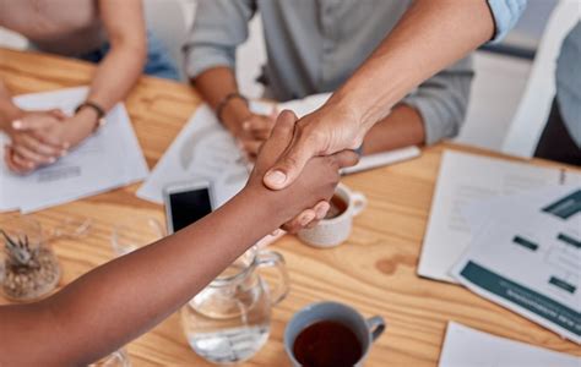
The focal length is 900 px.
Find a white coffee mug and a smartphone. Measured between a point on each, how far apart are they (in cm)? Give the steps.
White coffee mug: at (337, 223), depth: about 127.2 cm
Smartphone: at (186, 203), depth: about 125.4 cm
Difference across the image: about 21.2 cm
Depth difference = 127.2 - 125.4 = 1.8 cm
Straight-line distance = sqrt(difference across the image^2 + depth difference^2) = sqrt(21.2^2 + 1.8^2) = 21.3 cm
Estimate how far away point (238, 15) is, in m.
1.69
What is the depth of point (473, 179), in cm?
139.6
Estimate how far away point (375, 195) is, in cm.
138.0
